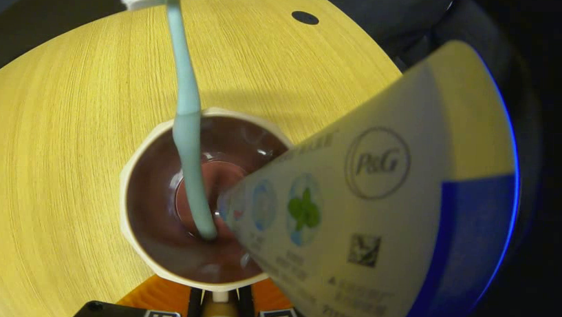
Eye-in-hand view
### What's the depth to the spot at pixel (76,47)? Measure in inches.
~8.6 in

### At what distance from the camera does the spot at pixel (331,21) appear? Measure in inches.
~15.1 in

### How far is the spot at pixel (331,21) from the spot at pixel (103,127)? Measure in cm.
~48.2 cm

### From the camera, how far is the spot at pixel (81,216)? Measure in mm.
~171 mm

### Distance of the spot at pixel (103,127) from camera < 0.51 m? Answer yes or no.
Yes

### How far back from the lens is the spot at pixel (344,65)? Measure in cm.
~34.2 cm

